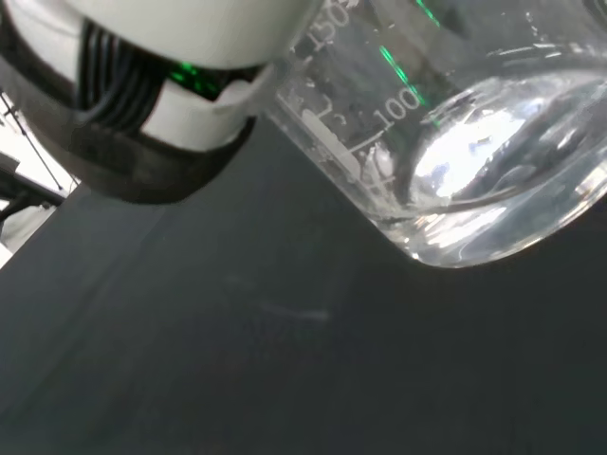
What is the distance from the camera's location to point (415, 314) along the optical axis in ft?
0.987

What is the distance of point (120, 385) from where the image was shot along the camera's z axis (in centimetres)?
38.1

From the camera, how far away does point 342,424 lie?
0.270 m

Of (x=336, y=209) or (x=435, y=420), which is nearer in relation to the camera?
(x=435, y=420)

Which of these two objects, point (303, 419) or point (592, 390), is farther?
point (303, 419)

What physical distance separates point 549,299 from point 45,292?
1.528ft

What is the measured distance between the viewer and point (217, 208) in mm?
519

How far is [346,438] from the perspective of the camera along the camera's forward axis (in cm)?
26.3

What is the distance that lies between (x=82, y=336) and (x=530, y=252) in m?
0.338

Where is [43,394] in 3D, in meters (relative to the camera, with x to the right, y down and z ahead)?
(-0.188, 0.119, 0.418)

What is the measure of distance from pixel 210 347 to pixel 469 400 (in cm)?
17.5

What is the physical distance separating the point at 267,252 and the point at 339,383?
14.9cm

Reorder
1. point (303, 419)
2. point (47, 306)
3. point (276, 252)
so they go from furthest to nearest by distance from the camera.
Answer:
point (47, 306) → point (276, 252) → point (303, 419)

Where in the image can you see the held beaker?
(455, 161)

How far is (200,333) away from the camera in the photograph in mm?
382

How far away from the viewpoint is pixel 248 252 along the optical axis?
0.433 metres

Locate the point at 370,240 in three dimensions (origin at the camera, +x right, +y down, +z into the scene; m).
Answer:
(0.041, 0.008, 0.369)

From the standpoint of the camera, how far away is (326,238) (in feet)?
1.299
